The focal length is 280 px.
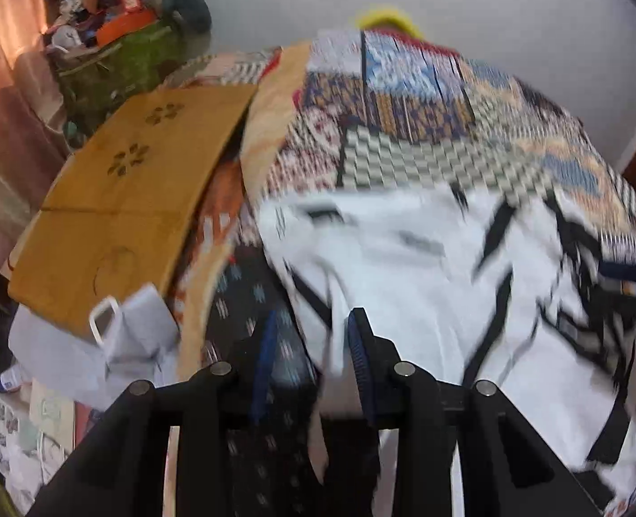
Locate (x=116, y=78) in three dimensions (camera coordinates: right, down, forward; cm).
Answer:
(-86.2, -76.1, 74.4)

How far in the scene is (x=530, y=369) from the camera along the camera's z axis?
0.376 feet

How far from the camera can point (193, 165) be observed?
1.092 feet

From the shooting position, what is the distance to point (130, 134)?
0.376 meters

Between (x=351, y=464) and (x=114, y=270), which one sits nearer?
(x=351, y=464)

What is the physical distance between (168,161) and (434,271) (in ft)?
1.210

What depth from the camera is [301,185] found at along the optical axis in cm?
26.0

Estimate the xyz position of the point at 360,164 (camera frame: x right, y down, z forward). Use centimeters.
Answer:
(5.0, -10.9, 30.5)

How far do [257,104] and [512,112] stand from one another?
0.482 meters

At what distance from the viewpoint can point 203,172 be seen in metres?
0.327

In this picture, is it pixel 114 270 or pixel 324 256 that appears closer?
pixel 324 256

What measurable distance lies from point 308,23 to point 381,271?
1.370 meters

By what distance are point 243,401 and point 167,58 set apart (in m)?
1.422

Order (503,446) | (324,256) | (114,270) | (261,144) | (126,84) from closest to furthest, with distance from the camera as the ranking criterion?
1. (503,446)
2. (324,256)
3. (114,270)
4. (261,144)
5. (126,84)

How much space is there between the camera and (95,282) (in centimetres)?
24.0

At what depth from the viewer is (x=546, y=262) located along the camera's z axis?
14.5 cm

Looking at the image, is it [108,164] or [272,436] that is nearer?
[272,436]

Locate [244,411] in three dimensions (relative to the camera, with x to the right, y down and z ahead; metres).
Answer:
(-0.019, 0.041, 0.063)

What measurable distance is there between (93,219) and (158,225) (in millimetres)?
122

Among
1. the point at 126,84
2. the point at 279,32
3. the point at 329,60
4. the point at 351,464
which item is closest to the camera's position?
the point at 351,464

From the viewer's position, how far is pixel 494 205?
6.87 inches

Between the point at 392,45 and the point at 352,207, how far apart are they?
0.479m

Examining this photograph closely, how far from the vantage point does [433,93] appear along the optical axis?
0.382 meters
